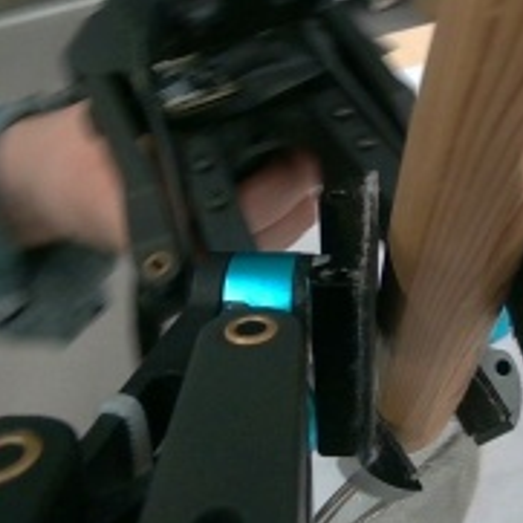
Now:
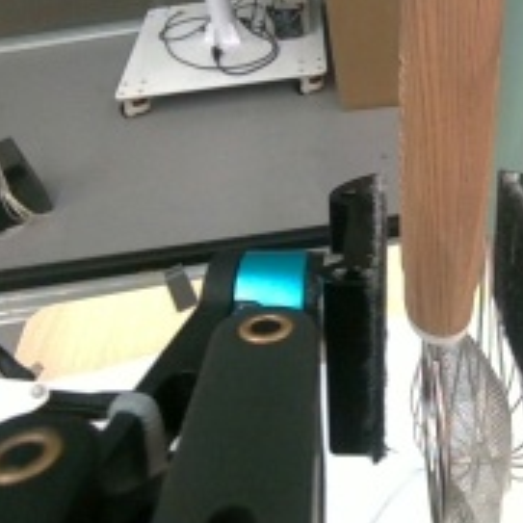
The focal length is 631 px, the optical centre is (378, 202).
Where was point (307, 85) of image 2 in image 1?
[379, 2]
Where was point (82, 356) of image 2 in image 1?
hidden
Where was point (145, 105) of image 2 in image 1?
hidden
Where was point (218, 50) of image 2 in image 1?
out of view
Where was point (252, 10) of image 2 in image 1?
out of view
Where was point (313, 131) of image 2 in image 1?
hidden
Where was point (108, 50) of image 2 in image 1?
out of view
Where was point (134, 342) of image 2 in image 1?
hidden
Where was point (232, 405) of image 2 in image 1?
on the gripper
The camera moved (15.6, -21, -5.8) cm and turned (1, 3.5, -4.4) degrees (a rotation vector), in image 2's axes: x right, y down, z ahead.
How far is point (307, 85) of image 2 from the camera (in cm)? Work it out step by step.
In image 1: (379, 2)
Lens distortion: small
With the camera's turn undone = (379, 2) rotated by (-1, -3.5, 4.4) degrees = (355, 13)
Disparity in y = 13 - 85 = -72 px
Pixels from centre = 13 - 202 = -189 px
Depth = (focal length * move down - pixels from centre * move ahead) / disparity = (631 * (-21) - (-189) * (-5.8)) / (-72) = (-13251 - 1096.2) / (-72) = -14347.2 / (-72) = 199.3 cm
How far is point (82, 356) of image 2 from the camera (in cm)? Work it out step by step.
In image 1: hidden, so can't triangulate
Depth ~ 54.7 cm
